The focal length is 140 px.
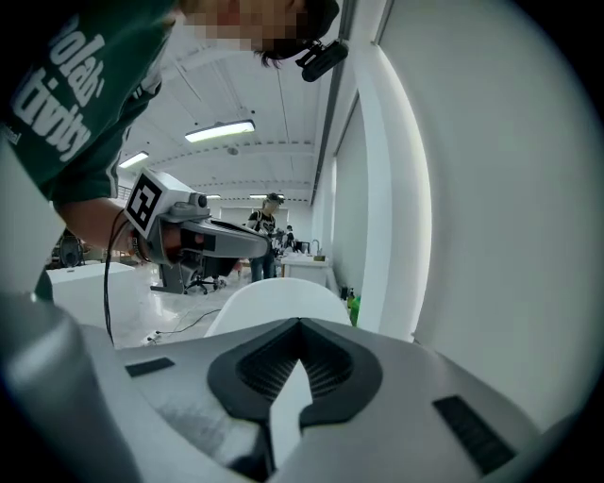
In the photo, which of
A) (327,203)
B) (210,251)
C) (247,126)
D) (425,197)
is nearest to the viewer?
(210,251)

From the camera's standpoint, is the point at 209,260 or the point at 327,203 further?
the point at 327,203

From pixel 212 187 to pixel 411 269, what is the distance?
454.5 centimetres

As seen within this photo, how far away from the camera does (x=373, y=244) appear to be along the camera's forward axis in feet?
1.857

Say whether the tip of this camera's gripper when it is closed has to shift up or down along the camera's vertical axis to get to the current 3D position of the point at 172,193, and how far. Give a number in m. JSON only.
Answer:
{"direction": "up", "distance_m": 0.113}

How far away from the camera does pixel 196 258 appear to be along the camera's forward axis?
0.163m

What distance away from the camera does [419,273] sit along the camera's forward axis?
425mm

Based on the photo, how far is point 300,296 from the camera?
3.073 ft

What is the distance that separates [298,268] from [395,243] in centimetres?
100.8

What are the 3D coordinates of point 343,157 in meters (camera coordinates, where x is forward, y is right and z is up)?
(1.601, 0.508, 1.095)

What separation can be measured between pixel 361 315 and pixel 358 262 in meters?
0.567

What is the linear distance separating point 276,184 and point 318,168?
129.2cm

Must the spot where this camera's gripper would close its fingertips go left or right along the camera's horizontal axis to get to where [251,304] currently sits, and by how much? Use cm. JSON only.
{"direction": "left", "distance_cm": 31.3}

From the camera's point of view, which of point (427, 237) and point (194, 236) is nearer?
point (194, 236)

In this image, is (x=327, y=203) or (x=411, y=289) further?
(x=327, y=203)

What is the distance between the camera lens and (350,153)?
1.326 m

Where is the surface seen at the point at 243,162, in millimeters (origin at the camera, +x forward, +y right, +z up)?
(2602, -1230, 1685)

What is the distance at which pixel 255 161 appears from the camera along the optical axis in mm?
2599

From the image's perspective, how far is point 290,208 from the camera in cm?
361.6

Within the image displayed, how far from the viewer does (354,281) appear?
1.139 metres

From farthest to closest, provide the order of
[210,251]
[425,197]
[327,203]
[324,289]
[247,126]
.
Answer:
[327,203] → [247,126] → [324,289] → [425,197] → [210,251]

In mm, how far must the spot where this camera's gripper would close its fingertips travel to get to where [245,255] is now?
85

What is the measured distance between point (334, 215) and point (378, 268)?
1.588 metres

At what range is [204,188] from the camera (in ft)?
11.487

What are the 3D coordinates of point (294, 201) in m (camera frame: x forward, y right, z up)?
(3.579, -0.197, 1.098)

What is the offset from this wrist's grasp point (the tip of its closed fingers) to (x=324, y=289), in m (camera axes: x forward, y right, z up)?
(0.812, 0.150, -0.246)

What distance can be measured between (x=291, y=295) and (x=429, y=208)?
0.902 metres
